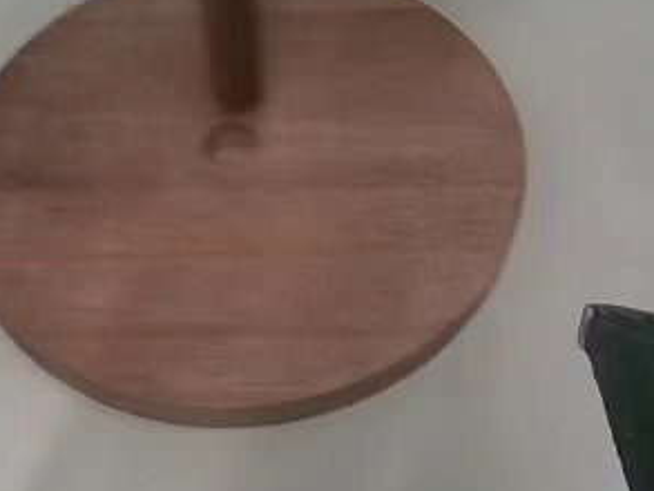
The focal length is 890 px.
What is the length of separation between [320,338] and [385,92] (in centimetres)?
7.2

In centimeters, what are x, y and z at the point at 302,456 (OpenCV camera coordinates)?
(-0.5, 4.3, 17.9)

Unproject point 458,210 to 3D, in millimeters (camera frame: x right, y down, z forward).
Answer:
(29, -8, 205)

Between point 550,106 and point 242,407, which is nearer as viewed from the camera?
point 242,407

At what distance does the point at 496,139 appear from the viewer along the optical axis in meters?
0.217

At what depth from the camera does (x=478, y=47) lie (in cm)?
23.4

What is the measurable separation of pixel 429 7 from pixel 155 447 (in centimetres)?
13.9

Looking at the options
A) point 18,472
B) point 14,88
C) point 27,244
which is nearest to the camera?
point 18,472

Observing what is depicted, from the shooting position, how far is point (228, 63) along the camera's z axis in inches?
7.40

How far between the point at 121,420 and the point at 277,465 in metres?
0.034

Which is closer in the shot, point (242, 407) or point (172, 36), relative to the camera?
point (242, 407)

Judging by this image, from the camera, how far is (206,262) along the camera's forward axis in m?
0.196

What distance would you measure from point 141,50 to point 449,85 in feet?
0.266

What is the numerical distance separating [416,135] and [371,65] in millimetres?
26

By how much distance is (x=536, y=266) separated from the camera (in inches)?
8.13

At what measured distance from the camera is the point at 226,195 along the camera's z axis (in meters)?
0.207

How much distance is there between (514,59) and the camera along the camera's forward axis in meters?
0.246

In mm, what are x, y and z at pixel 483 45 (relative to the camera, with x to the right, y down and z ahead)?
(42, -55, 248)

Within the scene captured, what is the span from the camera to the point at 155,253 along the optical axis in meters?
0.197

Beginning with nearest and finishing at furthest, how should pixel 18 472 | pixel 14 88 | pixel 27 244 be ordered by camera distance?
1. pixel 18 472
2. pixel 27 244
3. pixel 14 88

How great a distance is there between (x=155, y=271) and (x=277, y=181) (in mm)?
37

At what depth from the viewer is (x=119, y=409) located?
18.3cm

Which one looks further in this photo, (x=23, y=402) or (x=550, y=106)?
(x=550, y=106)
